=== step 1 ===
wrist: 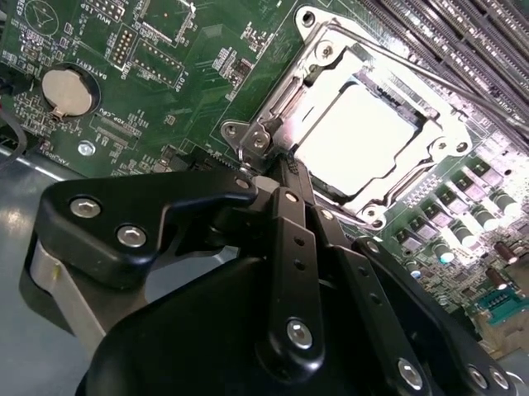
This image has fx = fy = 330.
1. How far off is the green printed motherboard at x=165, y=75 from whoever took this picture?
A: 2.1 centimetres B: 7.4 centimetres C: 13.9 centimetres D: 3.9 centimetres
C: 13.9 centimetres
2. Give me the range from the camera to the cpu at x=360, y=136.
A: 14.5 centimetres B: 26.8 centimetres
A: 14.5 centimetres
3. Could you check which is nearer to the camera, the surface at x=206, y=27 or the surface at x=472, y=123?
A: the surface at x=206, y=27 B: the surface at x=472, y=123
A: the surface at x=206, y=27
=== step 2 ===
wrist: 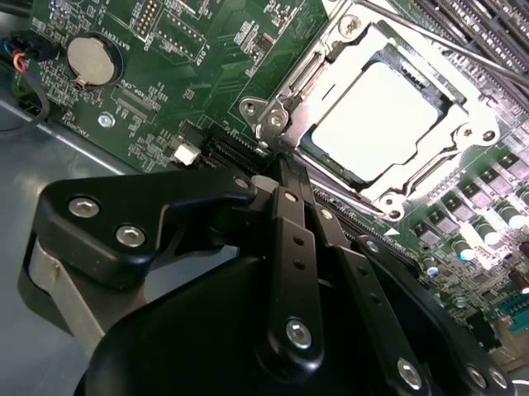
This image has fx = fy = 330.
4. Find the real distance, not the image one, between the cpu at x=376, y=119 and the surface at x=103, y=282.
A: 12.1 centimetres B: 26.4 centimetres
A: 12.1 centimetres
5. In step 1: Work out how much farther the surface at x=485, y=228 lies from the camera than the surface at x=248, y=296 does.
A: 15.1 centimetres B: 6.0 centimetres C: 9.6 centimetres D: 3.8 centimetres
C: 9.6 centimetres
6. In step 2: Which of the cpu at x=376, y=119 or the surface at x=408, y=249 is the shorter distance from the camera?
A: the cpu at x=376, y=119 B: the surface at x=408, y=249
A: the cpu at x=376, y=119
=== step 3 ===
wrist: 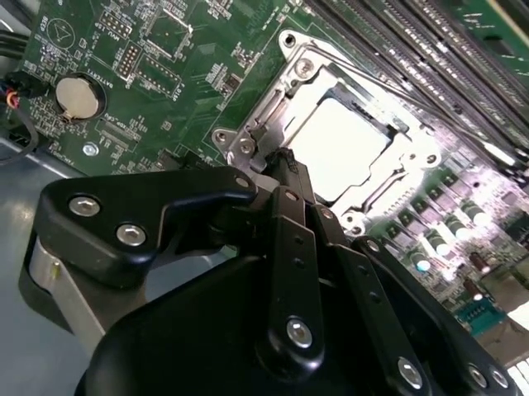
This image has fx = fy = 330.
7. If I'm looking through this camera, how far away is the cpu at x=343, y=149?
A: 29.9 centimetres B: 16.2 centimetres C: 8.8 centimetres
B: 16.2 centimetres
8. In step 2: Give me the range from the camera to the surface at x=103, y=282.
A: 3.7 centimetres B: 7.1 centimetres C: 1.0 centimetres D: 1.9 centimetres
B: 7.1 centimetres
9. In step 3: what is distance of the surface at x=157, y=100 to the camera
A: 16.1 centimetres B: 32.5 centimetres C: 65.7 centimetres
A: 16.1 centimetres
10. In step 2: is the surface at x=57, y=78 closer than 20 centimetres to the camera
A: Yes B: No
A: Yes
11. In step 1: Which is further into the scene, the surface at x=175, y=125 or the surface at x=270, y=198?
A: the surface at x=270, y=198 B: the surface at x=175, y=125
B: the surface at x=175, y=125
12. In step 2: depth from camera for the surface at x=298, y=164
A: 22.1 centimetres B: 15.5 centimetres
B: 15.5 centimetres
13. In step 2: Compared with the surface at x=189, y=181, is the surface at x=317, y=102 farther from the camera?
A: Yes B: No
A: Yes
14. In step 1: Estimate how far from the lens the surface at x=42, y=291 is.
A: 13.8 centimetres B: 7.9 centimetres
B: 7.9 centimetres
